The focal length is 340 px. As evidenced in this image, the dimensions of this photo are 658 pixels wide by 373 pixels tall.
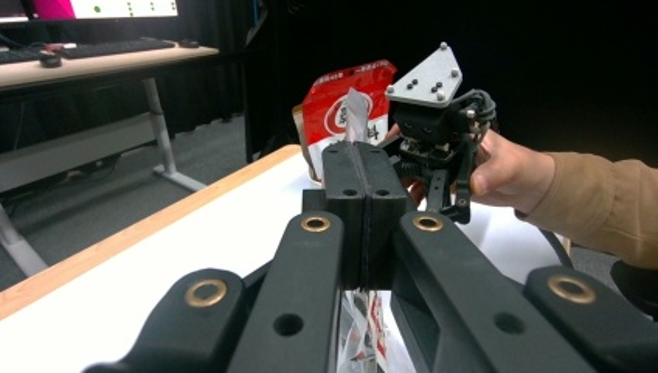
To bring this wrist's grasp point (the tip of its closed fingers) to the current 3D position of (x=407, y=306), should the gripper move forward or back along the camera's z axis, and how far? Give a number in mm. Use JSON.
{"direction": "back", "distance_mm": 25}

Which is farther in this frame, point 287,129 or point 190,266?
point 287,129

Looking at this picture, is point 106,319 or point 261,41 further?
point 261,41

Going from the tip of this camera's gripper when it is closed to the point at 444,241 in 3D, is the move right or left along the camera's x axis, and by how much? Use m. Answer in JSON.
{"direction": "right", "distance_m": 0.020}

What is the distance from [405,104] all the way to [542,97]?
787 millimetres

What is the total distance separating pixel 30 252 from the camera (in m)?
1.373

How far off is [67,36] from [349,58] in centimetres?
139.4

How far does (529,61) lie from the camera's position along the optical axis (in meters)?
0.862

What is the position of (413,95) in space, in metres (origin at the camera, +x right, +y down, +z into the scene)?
(0.067, -0.072, 0.267)

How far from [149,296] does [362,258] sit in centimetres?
38.7

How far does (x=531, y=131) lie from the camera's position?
919 millimetres

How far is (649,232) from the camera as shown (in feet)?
1.038

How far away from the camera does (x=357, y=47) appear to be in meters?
1.185

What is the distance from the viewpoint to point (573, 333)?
0.051 m

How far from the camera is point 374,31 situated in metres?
1.121

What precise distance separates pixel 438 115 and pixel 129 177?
2.156 m

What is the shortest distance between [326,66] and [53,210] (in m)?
1.555

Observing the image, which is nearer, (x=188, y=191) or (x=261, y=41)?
(x=261, y=41)

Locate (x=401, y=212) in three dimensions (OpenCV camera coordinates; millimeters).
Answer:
(19, 7, 87)

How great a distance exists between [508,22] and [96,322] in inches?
40.98

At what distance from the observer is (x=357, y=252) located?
3.58 inches

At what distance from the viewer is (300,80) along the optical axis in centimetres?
142.9

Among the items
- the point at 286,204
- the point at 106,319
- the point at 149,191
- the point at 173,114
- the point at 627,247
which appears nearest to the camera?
the point at 627,247

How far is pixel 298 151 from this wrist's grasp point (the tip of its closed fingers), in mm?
682

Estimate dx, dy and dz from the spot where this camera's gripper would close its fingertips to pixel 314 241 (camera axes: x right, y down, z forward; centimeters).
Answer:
(-0.8, 1.6, -3.6)

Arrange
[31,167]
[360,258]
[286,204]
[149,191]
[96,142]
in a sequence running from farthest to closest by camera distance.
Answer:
[149,191] > [96,142] > [31,167] > [286,204] > [360,258]

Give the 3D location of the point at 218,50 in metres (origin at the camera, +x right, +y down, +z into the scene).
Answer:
(-0.482, -0.592, 1.459)
